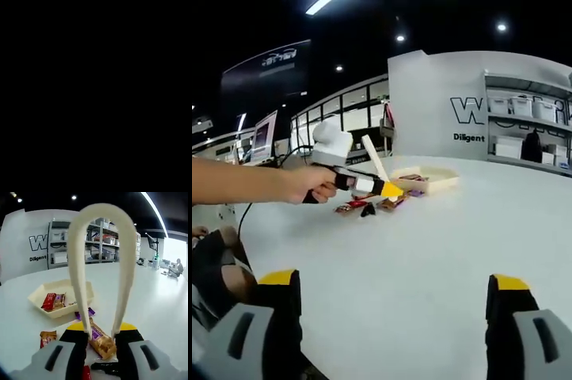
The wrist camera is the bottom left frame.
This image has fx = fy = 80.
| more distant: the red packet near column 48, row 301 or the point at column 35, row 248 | The point at column 35, row 248 |
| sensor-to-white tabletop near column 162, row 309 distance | 6.9 inches |
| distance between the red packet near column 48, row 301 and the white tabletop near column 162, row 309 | 12.7 inches |
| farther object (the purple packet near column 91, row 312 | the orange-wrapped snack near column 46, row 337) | The purple packet |
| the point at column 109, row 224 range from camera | 88.3 inches |
